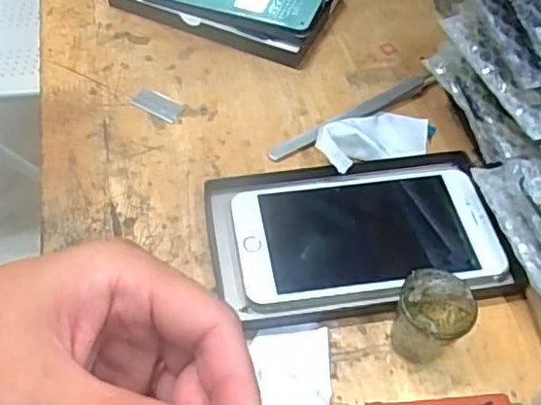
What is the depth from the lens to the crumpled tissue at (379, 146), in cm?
42.2
